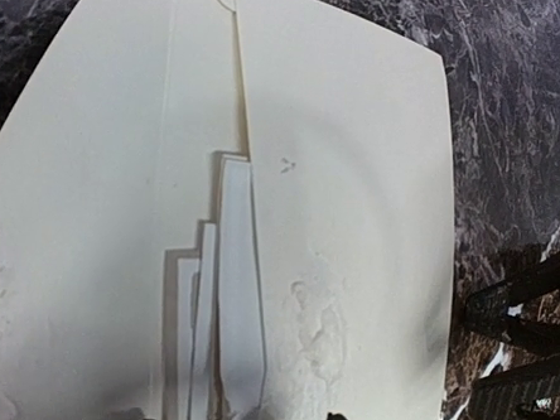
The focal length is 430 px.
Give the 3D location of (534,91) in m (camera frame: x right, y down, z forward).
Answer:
(0.152, -0.069, 0.221)

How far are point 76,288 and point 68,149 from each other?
31mm

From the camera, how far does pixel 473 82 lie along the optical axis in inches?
7.06

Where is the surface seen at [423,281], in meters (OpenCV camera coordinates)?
(0.051, 0.025, 0.146)

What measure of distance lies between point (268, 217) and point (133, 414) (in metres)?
0.060

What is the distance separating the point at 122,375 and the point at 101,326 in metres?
0.013

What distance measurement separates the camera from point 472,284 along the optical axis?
16.7 centimetres

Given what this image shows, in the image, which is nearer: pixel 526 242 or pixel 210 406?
pixel 210 406

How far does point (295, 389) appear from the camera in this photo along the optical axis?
112 millimetres

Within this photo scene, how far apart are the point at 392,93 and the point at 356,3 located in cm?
3.5

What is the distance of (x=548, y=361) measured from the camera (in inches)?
4.18

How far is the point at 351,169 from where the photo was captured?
0.130 metres

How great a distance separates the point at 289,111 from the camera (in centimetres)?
11.9

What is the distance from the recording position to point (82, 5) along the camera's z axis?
9.0 centimetres

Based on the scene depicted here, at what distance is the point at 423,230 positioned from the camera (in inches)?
5.81

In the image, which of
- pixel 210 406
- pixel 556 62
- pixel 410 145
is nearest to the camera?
pixel 210 406

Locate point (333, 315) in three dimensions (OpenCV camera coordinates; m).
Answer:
(0.016, 0.030, 0.121)

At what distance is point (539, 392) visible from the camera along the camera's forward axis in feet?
0.342

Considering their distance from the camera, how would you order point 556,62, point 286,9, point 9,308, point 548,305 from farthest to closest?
point 556,62 > point 548,305 > point 286,9 > point 9,308

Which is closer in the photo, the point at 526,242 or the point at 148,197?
the point at 148,197

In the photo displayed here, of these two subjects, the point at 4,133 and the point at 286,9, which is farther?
the point at 286,9

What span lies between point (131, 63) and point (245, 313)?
0.068 metres

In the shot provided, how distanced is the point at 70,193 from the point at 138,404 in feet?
0.167
